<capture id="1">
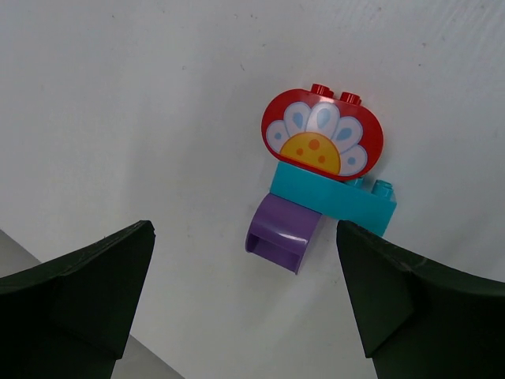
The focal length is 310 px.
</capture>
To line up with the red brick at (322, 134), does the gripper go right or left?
Right.
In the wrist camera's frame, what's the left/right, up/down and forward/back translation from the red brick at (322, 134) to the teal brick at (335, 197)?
Right 0.008 m; down 0.032 m; forward 0.004 m.
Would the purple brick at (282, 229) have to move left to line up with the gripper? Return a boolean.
True
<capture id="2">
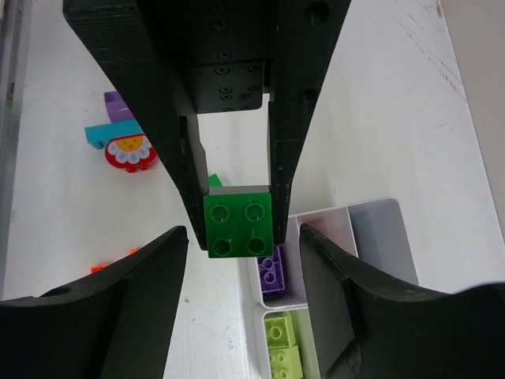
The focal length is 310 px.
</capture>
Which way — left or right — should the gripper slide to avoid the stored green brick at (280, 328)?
Left.
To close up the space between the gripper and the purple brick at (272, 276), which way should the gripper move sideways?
Right.
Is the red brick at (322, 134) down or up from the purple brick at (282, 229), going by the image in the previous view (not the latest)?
Up.
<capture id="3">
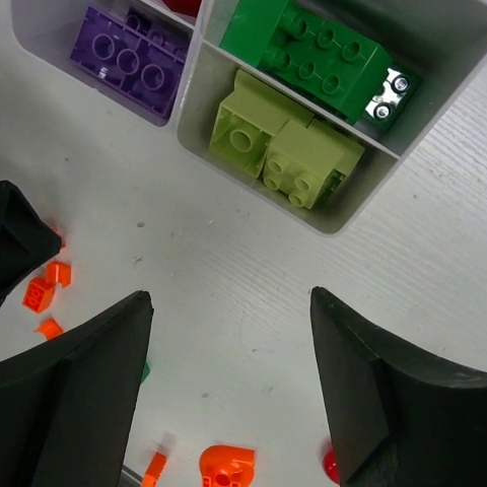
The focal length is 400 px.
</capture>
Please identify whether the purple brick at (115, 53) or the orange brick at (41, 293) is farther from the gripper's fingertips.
The orange brick.
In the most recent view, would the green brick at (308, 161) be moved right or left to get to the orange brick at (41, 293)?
Left.
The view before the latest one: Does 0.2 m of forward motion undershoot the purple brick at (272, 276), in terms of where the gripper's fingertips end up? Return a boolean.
False
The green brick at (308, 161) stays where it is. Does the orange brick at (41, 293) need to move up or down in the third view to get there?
Up.
